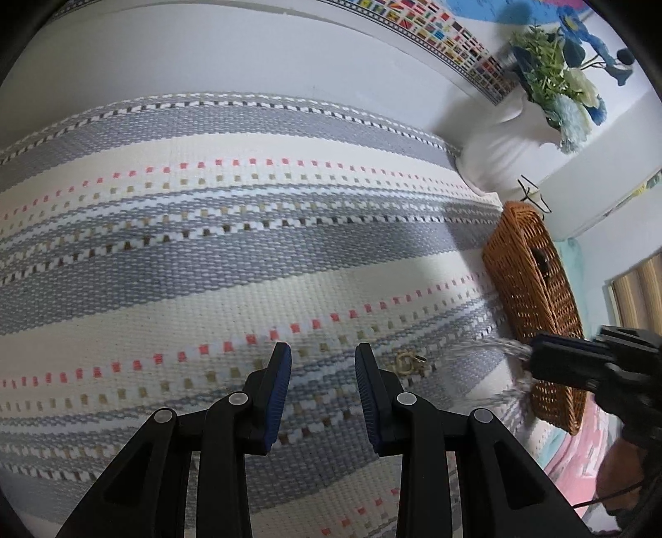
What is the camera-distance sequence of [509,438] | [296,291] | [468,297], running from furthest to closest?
1. [468,297]
2. [296,291]
3. [509,438]

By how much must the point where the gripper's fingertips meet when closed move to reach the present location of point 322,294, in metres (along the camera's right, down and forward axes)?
(-0.001, -0.028, 0.025)

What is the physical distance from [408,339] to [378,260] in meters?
0.061

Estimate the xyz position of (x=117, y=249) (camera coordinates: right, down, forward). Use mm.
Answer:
(-120, -20, 111)

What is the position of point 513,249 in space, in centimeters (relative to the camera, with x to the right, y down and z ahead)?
(18.2, -3.2, 19.8)

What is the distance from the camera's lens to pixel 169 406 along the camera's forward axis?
0.097 m

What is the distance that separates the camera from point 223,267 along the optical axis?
13.6cm

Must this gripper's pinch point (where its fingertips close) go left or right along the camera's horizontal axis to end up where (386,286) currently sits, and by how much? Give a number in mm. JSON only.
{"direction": "right", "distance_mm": 43}

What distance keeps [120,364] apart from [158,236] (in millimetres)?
75

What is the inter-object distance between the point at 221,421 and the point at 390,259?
16.1 cm

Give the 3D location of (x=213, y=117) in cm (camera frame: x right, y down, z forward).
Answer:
(-9.0, -13.3, 15.9)

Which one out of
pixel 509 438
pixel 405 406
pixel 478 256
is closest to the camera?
pixel 509 438

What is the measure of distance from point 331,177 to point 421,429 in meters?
0.186

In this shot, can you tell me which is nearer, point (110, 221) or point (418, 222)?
point (110, 221)

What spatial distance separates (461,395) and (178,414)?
7.77 inches

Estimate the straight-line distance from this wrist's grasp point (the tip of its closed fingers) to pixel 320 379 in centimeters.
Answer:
1.9

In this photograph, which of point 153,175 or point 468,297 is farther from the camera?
point 468,297

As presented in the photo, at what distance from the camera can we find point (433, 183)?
0.265 m

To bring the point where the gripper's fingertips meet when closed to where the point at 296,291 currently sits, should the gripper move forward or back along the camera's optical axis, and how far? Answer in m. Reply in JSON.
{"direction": "forward", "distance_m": 0.019}

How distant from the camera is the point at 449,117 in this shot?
0.290 meters

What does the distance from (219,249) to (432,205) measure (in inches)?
8.50

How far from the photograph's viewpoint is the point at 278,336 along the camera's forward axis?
0.135 meters

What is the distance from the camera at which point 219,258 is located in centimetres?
13.7

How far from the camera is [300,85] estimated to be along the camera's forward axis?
20.0 cm

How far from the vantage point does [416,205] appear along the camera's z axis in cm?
23.2

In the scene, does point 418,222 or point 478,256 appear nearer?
point 418,222

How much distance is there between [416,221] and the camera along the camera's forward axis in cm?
22.3
